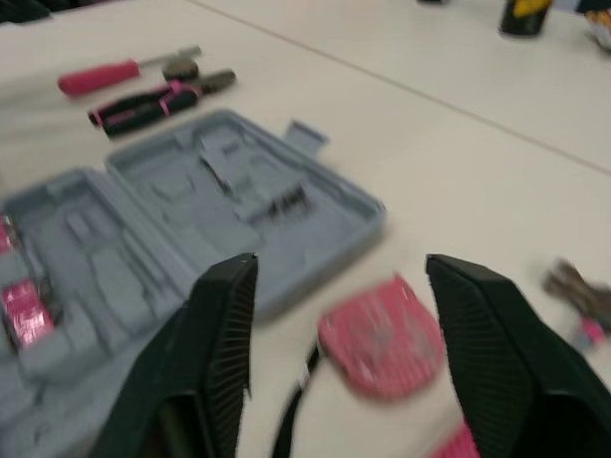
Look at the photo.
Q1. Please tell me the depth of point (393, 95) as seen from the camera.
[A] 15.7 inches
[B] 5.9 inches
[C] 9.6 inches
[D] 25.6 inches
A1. [A] 15.7 inches

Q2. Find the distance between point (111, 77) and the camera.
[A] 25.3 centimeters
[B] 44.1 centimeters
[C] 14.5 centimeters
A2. [B] 44.1 centimeters

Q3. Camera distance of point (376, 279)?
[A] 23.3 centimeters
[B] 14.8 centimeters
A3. [A] 23.3 centimeters

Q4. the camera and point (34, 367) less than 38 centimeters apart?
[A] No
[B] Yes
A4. [B] Yes

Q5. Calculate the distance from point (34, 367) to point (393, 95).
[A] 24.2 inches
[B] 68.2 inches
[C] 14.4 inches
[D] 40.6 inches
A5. [C] 14.4 inches

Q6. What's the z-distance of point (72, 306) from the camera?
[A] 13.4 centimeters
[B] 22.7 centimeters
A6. [B] 22.7 centimeters

